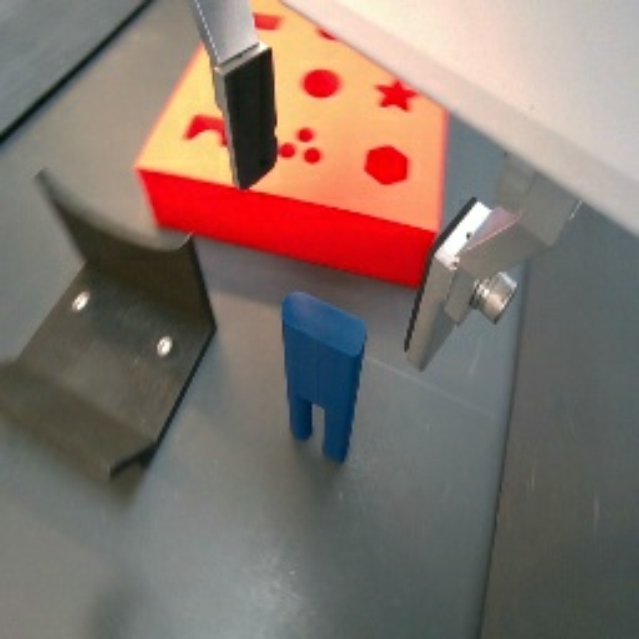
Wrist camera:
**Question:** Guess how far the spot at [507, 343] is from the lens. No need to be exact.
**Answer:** Around 28 cm.

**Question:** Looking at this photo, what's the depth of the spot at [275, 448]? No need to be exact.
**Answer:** Around 25 cm.

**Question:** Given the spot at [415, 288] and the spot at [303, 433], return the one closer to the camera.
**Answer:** The spot at [303, 433].

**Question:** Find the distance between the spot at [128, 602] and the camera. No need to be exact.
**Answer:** Around 21 cm.

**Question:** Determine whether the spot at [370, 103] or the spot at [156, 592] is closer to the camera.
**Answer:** The spot at [156, 592].

